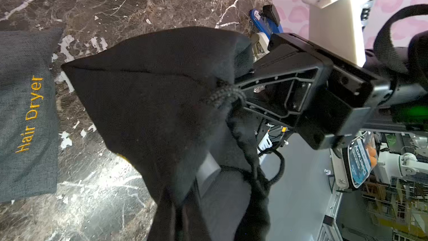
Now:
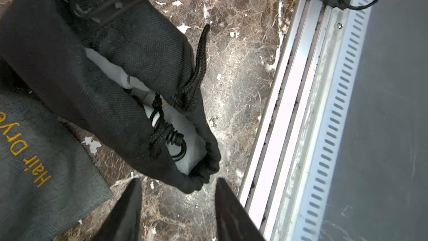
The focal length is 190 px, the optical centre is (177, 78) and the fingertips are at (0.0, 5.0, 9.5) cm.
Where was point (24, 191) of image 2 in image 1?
[8, 151]
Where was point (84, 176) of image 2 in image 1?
[44, 163]
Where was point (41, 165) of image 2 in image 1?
[31, 137]
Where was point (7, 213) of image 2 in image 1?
out of view
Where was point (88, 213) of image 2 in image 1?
[26, 197]
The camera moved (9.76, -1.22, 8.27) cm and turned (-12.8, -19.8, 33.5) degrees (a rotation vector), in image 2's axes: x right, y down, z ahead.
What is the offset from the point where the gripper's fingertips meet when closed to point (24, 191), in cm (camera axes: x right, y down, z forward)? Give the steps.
Match in image 1: (8, 151)
Lens distortion: small
Without the rotation = (8, 151) rotated by (12.8, 19.8, -33.5) degrees = (145, 145)
Parallax in x = 145 − 24 = 121 px
Pixels from centre = 145 − 177 = -32 px
Depth = (focal length × move right − pixels from centre × move ahead) ÷ parallax = (190 × 9.76 − (-32) × 8.27) ÷ 121 = (1854.4 − (-264.64)) ÷ 121 = 2119.04 ÷ 121 = 17.5 cm
Right of the camera ≈ -14.1 cm
Down from the camera ≈ 9.7 cm
Offset = (right, down, depth) − fingertips = (-14.1, 9.7, 17.5) − (0.0, 5.0, 9.5) = (-14.1, 4.7, 8.0) cm
Between the fingers? no
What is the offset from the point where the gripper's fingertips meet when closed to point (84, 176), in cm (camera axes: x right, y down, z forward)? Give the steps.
Match in image 1: (44, 163)
Lens distortion: small
Without the rotation = (44, 163) rotated by (12.8, 19.8, -33.5) degrees = (172, 141)
Parallax in x = 172 − 84 = 88 px
Pixels from centre = 172 − 177 = -5 px
Depth = (focal length × move right − pixels from centre × move ahead) ÷ parallax = (190 × 9.76 − (-5) × 8.27) ÷ 88 = (1854.4 − (-41.35)) ÷ 88 = 1895.75 ÷ 88 = 21.5 cm
Right of the camera ≈ -10.6 cm
Down from the camera ≈ 10.4 cm
Offset = (right, down, depth) − fingertips = (-10.6, 10.4, 21.5) − (0.0, 5.0, 9.5) = (-10.6, 5.4, 12.0) cm
Between the fingers? no
